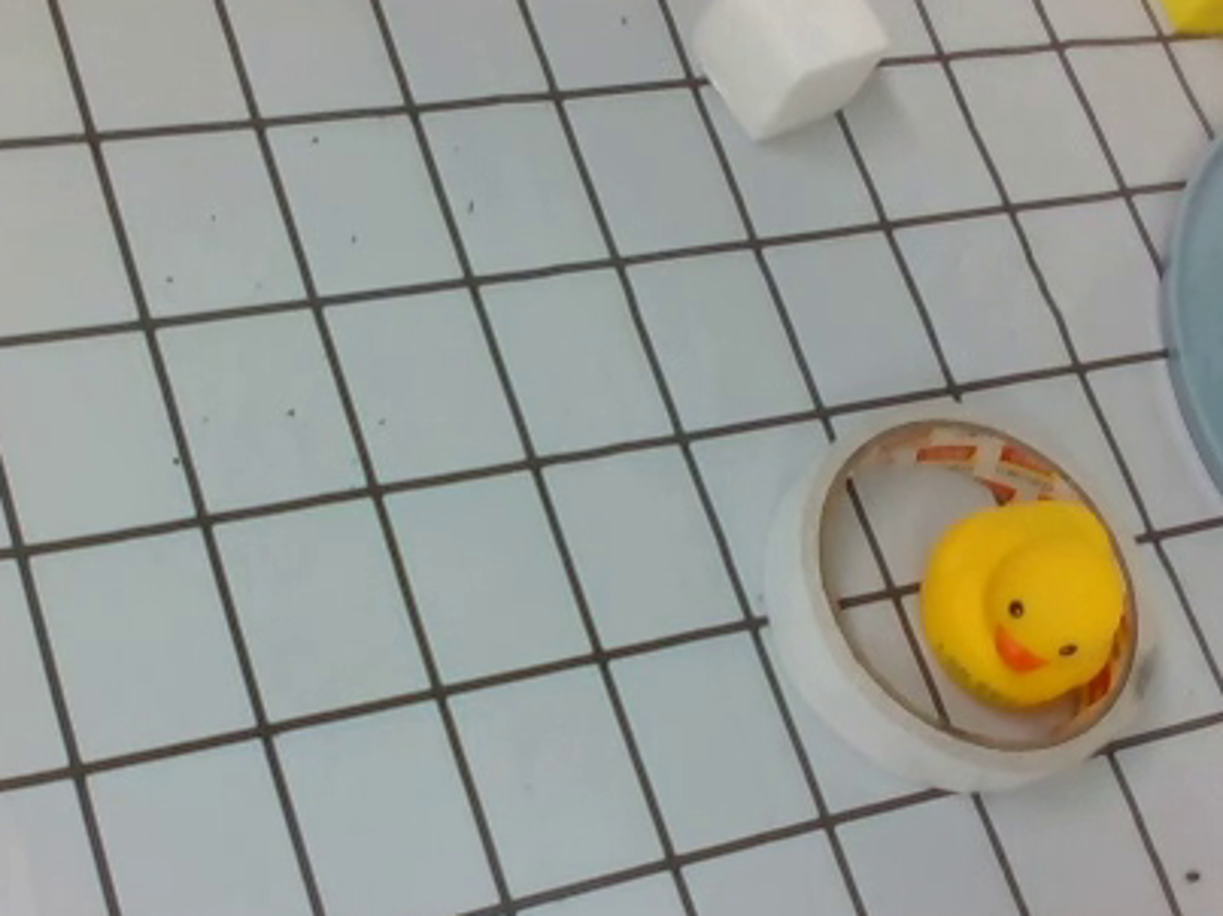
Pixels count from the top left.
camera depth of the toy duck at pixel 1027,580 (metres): 0.382
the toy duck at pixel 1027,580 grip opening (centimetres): 4.0
